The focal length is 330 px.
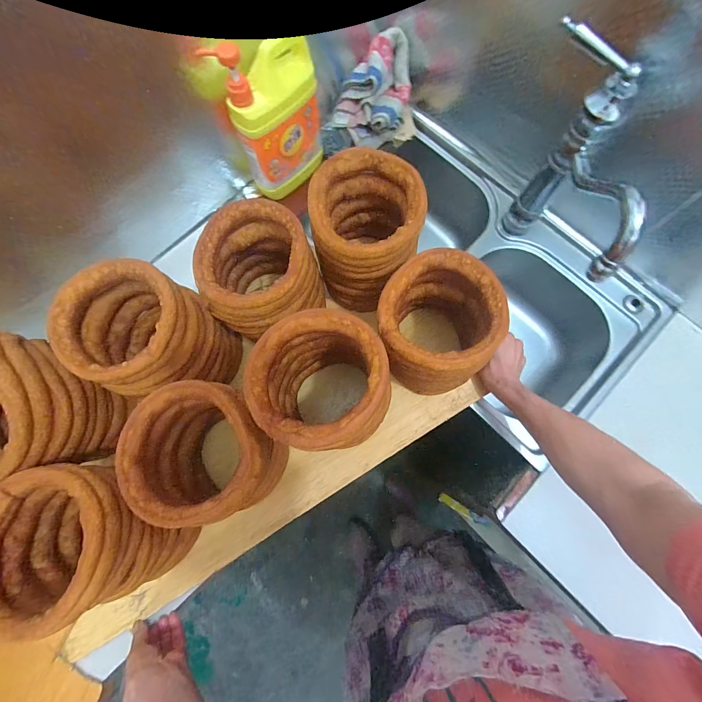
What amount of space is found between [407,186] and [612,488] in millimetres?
428

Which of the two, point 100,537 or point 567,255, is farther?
point 567,255

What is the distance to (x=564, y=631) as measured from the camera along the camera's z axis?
251 millimetres

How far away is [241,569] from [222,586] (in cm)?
8.1

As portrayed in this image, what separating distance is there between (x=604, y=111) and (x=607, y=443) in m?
0.412

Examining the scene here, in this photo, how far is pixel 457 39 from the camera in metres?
0.632

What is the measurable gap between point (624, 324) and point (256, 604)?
1.414 metres

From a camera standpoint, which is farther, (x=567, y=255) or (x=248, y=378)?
(x=567, y=255)

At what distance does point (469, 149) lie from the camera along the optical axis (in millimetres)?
708

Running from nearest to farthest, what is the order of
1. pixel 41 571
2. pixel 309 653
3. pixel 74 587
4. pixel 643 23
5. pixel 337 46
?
pixel 74 587 → pixel 41 571 → pixel 643 23 → pixel 337 46 → pixel 309 653

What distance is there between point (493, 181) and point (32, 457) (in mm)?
884

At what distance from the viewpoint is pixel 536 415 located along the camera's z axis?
0.436 metres

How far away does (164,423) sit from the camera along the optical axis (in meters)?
0.438

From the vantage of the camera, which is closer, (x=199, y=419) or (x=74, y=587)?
(x=74, y=587)

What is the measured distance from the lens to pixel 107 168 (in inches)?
28.71

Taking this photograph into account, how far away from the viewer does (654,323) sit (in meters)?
0.630

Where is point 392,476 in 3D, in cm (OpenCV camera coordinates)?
(15.8, 47.3, 125.0)

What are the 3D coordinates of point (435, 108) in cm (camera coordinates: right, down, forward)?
(18.2, -52.0, 71.0)

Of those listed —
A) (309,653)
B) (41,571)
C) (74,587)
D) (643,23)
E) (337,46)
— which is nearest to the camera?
(74,587)

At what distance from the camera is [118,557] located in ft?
1.236

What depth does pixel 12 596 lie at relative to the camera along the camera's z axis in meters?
0.361

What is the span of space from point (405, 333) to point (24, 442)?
1.763 feet

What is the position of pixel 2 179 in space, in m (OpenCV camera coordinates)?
(-0.616, -0.303, 0.586)
